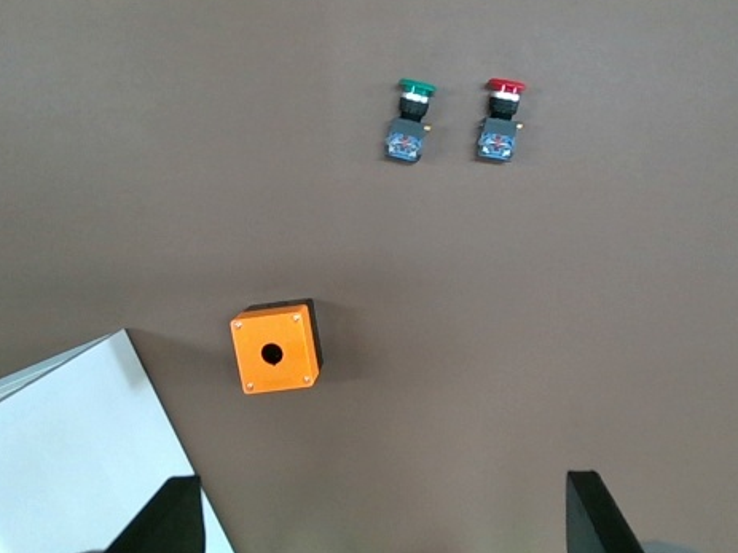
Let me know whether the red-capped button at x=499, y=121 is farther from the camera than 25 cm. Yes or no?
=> Yes.
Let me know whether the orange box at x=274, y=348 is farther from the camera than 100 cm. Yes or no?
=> No.
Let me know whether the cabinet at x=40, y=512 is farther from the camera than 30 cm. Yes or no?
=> Yes.
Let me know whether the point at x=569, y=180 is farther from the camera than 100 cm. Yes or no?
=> No.
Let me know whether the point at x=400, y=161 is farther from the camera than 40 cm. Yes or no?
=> Yes.
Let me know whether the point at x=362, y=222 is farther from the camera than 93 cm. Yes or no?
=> No.
